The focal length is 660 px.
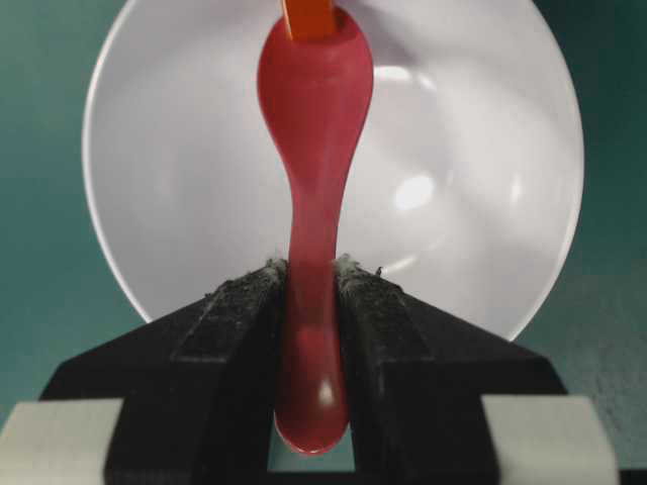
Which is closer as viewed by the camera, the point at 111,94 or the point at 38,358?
the point at 111,94

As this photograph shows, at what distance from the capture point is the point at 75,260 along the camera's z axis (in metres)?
0.30

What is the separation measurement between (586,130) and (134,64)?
0.527ft

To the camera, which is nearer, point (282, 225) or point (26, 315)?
point (282, 225)

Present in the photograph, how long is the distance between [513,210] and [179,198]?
11.8 cm

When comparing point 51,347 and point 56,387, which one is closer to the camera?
point 56,387

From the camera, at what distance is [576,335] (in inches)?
10.15

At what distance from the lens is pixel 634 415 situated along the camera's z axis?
26.0 centimetres

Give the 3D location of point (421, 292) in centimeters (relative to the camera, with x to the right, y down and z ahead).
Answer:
(3.6, 1.5, 23.4)

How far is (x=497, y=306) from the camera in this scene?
0.20 m

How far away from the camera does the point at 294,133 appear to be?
171 millimetres

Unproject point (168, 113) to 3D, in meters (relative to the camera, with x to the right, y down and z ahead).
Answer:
(-0.053, -0.048, 0.230)

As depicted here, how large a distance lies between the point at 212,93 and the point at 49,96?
0.09 metres

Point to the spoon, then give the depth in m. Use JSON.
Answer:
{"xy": [312, 153], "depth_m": 0.170}

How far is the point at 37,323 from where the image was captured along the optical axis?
31.6 centimetres

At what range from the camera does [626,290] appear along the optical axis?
0.25 metres

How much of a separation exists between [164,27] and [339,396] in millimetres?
132

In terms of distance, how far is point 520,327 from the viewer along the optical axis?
192 mm

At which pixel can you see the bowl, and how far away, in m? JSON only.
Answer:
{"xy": [485, 183], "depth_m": 0.226}
